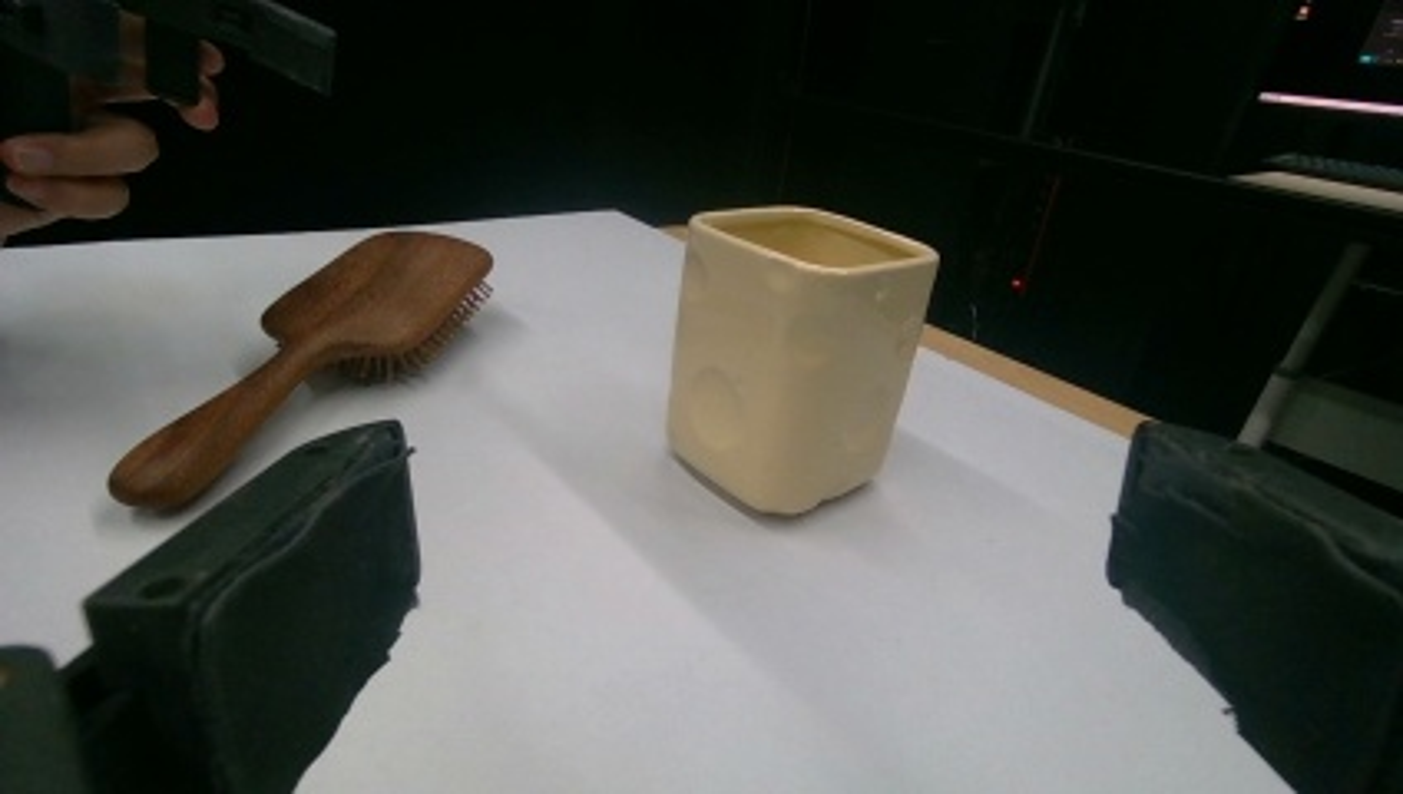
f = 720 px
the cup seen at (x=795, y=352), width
~3.7 in

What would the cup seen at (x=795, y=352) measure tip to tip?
~5.5 in

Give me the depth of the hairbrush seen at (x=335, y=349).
~13.0 in

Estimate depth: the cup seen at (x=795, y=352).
~10.2 in

